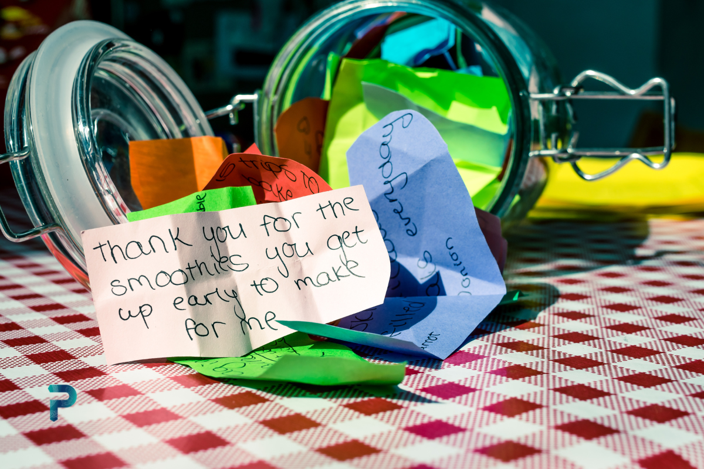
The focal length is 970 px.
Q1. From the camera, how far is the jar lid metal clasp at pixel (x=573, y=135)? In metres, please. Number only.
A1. 0.443

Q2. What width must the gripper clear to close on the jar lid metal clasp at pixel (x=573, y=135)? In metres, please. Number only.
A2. 0.044

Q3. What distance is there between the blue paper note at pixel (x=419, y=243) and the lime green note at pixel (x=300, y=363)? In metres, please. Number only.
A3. 0.095

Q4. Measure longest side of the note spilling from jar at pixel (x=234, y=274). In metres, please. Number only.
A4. 0.095

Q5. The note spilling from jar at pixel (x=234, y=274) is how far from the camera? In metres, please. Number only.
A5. 0.315

